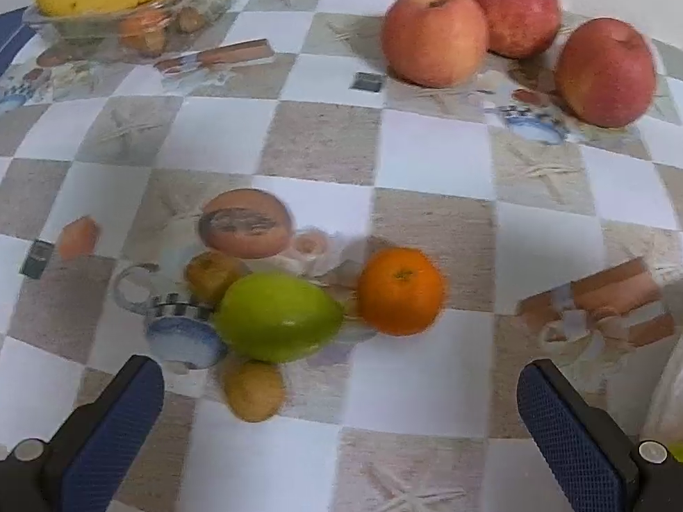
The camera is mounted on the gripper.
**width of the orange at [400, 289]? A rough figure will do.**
0.04m

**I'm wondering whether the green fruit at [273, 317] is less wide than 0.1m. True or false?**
True

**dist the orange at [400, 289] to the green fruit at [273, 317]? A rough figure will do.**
0.05m

